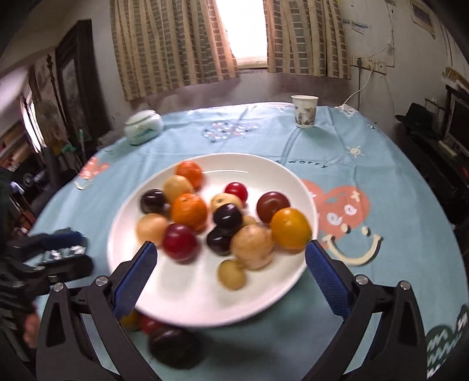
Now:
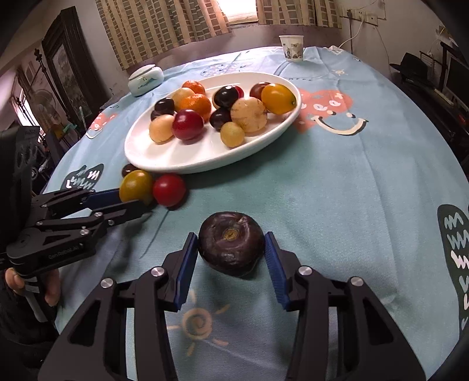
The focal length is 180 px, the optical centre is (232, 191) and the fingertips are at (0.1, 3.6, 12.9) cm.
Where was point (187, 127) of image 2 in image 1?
[178, 250]
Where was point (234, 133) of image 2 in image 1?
[235, 279]
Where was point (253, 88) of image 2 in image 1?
[261, 200]
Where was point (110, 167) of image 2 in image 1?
[94, 248]
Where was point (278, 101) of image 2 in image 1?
[291, 237]
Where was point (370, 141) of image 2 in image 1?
[382, 276]
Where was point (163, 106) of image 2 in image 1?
[152, 201]
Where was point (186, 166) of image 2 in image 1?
[174, 321]
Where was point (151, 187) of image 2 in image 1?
[136, 318]
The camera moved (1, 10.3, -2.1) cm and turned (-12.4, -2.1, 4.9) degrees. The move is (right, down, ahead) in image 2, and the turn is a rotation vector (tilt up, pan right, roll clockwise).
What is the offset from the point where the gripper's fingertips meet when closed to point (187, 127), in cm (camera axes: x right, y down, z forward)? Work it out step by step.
Match in image 1: (178, 250)
Lens distortion: too large to triangulate
Depth by eye ~ 20.1 cm
Right of the camera ~ -5.4 cm
Down from the camera ~ -7.6 cm
From the fingertips = (right, down, depth) - fingertips = (-5.4, -7.6, 20.1) - (0.1, 3.6, 12.9) = (-5.5, -11.2, 7.2) cm
Between the fingers? no
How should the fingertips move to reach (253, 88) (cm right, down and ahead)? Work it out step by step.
Match in image 1: (261, 200)
Lens distortion: too large to triangulate
Depth by eye ~ 20.9 cm
Right of the camera ~ 2.8 cm
Down from the camera ~ -13.5 cm
From the fingertips = (right, down, depth) - fingertips = (2.8, -13.5, 20.9) - (0.1, 3.6, 12.9) = (2.7, -17.1, 8.0) cm
Between the fingers? no
